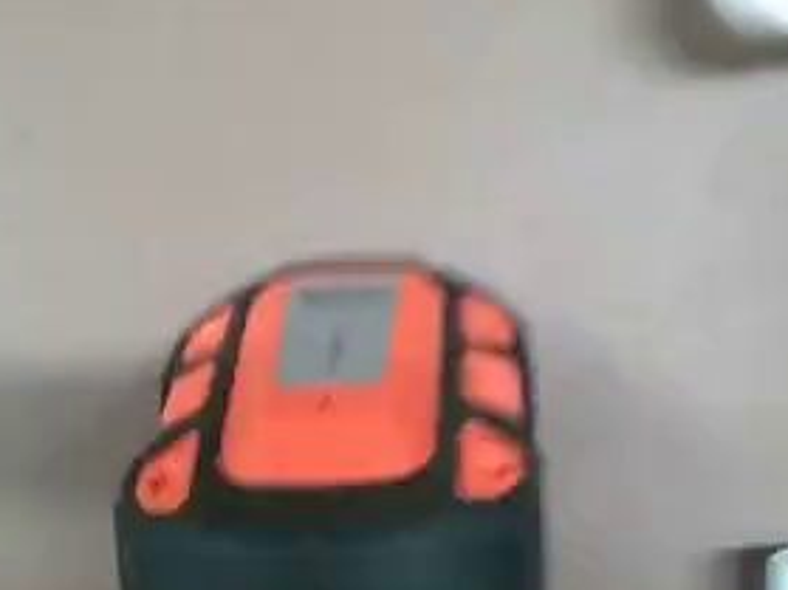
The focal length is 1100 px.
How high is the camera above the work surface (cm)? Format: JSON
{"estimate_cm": 24.2}
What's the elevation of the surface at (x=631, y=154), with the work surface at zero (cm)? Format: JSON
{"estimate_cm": 0.0}
